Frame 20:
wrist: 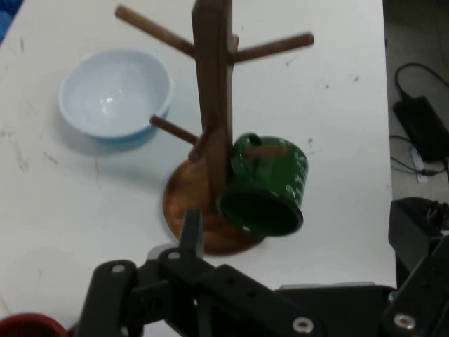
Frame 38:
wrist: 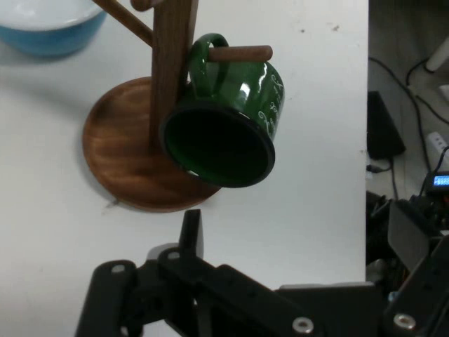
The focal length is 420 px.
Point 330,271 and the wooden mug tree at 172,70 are 9 in apart.
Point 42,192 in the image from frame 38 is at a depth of 15 in.
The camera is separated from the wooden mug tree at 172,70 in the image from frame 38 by 12 in.
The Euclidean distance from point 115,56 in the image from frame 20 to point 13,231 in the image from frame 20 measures 10 in.
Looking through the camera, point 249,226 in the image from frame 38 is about 16 in away.
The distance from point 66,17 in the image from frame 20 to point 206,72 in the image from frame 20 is 20 in.
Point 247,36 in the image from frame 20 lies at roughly 28 in from the camera.
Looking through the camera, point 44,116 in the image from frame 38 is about 17 in away.
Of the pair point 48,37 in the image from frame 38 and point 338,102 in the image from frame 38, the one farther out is point 338,102 in the image from frame 38.
